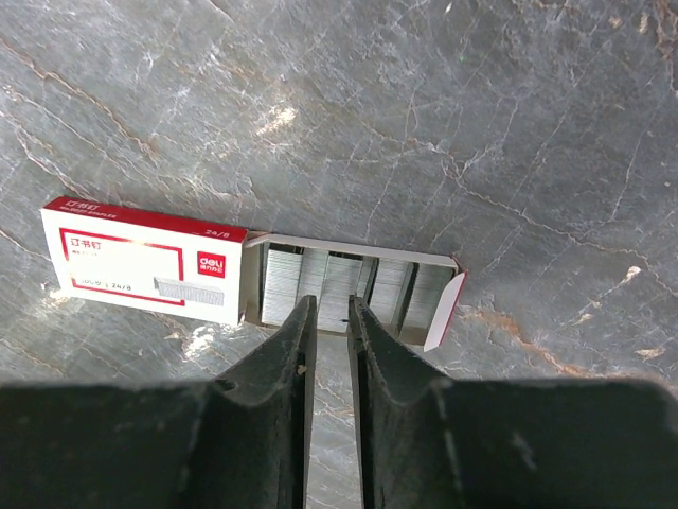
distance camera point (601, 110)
approx. 12.0 centimeters
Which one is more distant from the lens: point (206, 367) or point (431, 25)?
point (206, 367)
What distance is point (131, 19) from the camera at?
approx. 11.4 centimeters
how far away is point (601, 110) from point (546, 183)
approx. 2.5 centimeters
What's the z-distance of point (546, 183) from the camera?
approx. 13.4 centimeters
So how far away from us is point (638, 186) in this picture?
approx. 13.3 centimeters
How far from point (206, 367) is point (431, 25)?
approx. 16.8 centimeters
